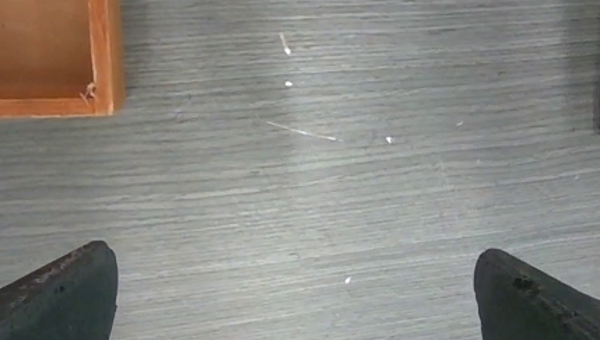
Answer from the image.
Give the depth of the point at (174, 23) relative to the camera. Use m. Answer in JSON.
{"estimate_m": 0.259}
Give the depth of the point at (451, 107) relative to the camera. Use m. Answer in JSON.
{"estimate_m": 0.293}
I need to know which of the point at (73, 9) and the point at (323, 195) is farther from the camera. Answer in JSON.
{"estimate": "point at (323, 195)"}
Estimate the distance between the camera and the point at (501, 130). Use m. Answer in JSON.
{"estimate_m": 0.301}
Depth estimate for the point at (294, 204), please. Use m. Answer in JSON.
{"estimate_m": 0.287}
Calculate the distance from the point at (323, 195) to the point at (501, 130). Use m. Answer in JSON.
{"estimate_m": 0.095}
